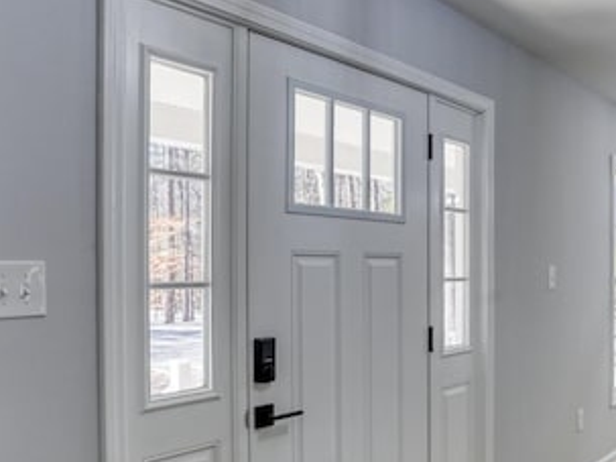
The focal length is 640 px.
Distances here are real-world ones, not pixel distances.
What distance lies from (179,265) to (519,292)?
186 centimetres

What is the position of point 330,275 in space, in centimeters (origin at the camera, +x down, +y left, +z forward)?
(16, -8, 222)

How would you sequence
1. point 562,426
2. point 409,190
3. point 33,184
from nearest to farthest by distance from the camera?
point 33,184
point 409,190
point 562,426

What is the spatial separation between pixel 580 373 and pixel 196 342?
2651 mm

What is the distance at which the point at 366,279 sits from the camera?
2336 mm

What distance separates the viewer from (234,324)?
1.94 m

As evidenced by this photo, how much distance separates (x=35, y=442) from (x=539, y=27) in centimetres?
260

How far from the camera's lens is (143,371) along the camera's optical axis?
1750 mm

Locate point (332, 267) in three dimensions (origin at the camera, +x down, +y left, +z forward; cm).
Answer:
(13, -9, 223)

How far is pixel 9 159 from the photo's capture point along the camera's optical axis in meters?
1.57

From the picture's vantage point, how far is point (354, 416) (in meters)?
2.26

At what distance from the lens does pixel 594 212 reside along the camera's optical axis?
12.5 feet

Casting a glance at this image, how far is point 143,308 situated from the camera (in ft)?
5.77

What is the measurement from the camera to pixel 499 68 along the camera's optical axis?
9.94 ft

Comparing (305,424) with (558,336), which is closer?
(305,424)

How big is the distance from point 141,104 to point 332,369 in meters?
1.01

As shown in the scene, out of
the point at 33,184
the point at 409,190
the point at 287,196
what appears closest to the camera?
the point at 33,184

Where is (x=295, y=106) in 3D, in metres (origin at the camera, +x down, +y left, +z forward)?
(-0.39, 0.02, 2.16)

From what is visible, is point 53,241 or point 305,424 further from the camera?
point 305,424

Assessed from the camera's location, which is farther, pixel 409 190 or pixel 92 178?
pixel 409 190

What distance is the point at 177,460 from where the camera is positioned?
5.90 ft

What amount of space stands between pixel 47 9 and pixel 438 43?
5.05 ft

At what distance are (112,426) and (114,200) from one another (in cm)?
55
